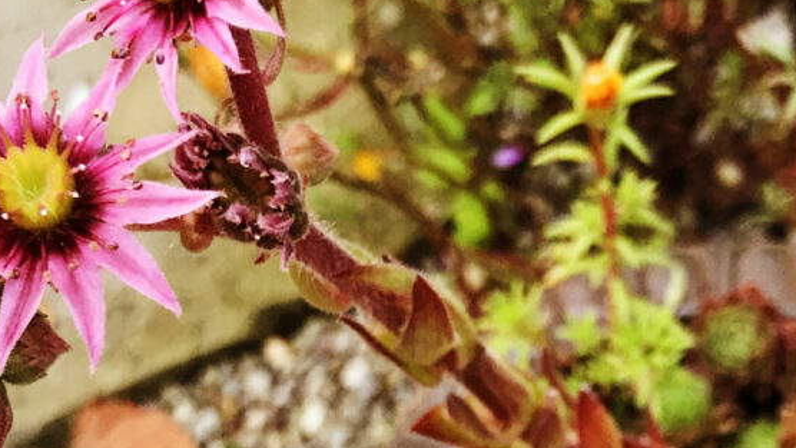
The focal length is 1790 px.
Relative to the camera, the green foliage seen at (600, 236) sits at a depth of 343 millimetres.
